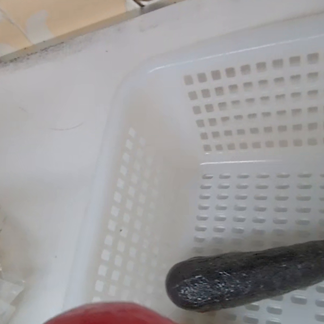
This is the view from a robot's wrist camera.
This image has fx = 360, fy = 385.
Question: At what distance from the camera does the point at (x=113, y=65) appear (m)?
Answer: 0.467 m

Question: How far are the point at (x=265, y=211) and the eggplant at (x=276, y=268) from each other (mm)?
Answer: 63 mm

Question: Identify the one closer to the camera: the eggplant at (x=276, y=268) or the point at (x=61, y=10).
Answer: The eggplant at (x=276, y=268)

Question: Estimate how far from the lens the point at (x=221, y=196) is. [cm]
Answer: 33.2 cm

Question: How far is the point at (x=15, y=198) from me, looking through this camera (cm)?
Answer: 43.0 cm

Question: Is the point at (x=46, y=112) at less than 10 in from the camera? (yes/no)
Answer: No

